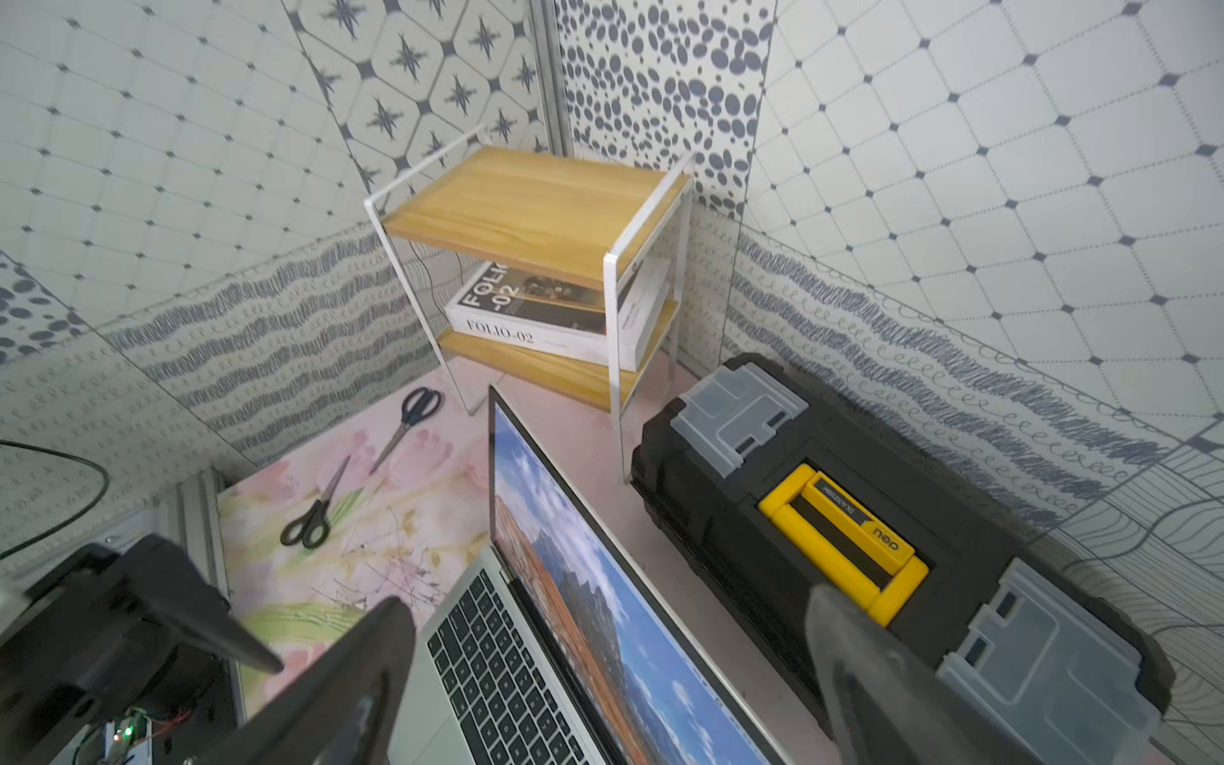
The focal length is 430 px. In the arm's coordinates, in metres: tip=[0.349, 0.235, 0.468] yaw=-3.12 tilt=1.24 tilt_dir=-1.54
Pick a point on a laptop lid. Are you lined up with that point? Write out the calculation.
Laptop lid: at (669, 715)
Going straight down, the gripper lands at: (623, 758)
Error right in the image ≈ 0.027 m
Error up in the image ≈ 0.011 m
Image right, in the arm's axes = (cos(yaw), sin(yaw)) = (cos(-3.12), sin(-3.12)) = (-1.000, -0.022)
Image up, in the arm's axes = (-sin(yaw), cos(yaw)) = (0.022, -1.000)
Move = error right · image right + error up · image up = 0.027 · (-1.000, -0.022) + 0.011 · (0.022, -1.000) = (-0.027, -0.012) m
New position = tip + move = (0.349, 0.235) + (-0.027, -0.012) = (0.322, 0.223) m
Length of the move = √((-0.027)² + (-0.012)²) = 0.030 m
Lined up (within 0.02 m)? 0.030 ≥ 0.02, so no
